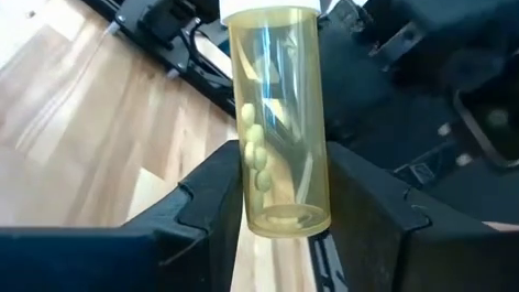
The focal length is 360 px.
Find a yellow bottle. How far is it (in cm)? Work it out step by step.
Position in the image: (268, 7)
Edge pixels: (236, 110), (322, 105)
Span in the image = √((322 - 236)² + (110 - 105)²) = 86 px
True span ≈ 2.4 cm
Depth = focal length · true span / span in the image = 360 · 2.4 / 86 = 10.0 cm
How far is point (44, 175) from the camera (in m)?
0.30
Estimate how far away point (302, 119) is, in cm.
9.8
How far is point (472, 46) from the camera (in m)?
0.17
